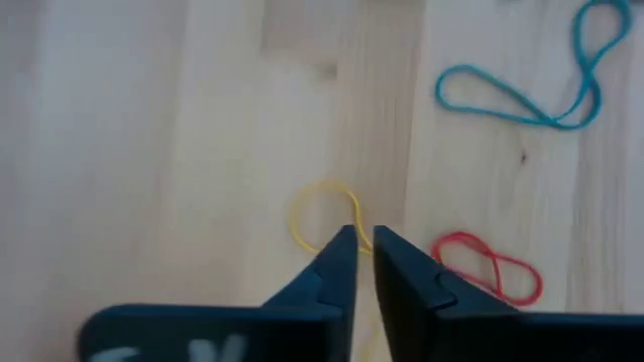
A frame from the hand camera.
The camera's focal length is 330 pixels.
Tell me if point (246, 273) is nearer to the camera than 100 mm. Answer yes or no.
No
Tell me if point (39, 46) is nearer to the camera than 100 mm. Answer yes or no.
No
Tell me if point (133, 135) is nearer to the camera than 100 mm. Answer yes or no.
No
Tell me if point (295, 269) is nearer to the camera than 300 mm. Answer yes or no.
Yes
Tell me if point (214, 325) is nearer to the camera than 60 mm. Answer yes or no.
Yes
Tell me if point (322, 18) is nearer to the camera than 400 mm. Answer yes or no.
Yes
